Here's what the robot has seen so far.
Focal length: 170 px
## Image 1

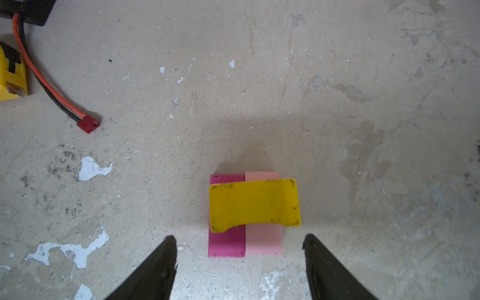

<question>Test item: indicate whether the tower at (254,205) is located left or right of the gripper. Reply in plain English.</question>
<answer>The tower at (254,205)? right.</answer>
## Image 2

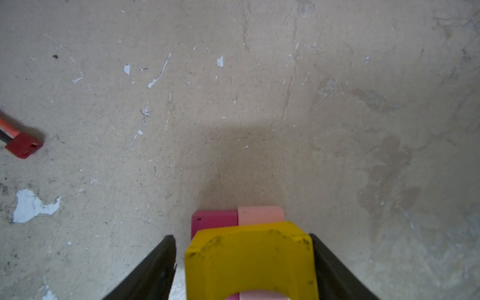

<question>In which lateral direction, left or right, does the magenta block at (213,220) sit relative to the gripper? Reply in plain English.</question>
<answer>Left!</answer>
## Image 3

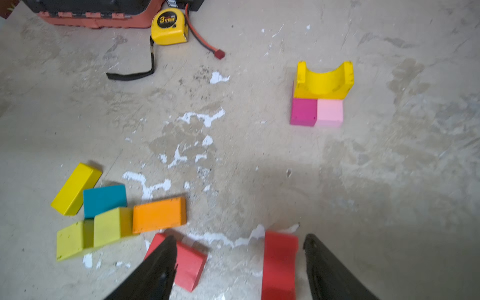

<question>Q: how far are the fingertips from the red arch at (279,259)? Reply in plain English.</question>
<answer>Estimated at 0.087m.</answer>
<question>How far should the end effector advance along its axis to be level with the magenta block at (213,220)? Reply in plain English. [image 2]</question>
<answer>0.013m in the pointing direction.</answer>
